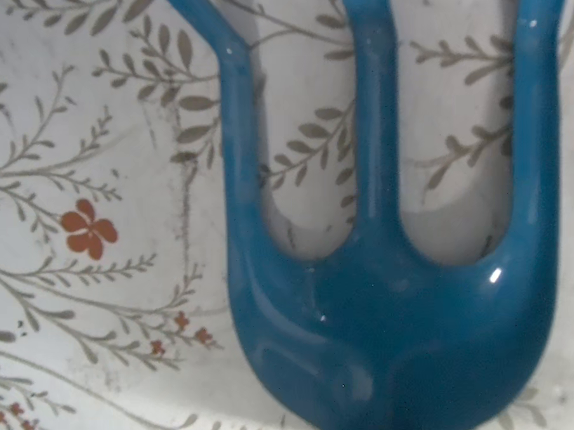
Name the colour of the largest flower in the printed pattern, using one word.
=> Red
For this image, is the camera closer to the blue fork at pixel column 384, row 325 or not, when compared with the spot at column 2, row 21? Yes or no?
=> yes
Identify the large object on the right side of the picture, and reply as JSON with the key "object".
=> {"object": "pronged fork-like tool"}
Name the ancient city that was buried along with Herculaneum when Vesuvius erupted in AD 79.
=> The city of Pompeii was buried in that eruption.
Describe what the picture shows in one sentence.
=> A glossy blue, fork-like object with three prongs lies on a pale surface printed with leafy sprigs and small flowers.
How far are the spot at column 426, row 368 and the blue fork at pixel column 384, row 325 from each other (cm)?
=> roughly 1.3 centimeters
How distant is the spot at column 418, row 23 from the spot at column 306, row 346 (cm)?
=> roughly 7.1 centimeters
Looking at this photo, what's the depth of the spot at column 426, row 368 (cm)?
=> roughly 9.1 centimeters
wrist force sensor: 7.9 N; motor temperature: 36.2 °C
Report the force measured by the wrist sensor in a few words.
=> 7.9 N
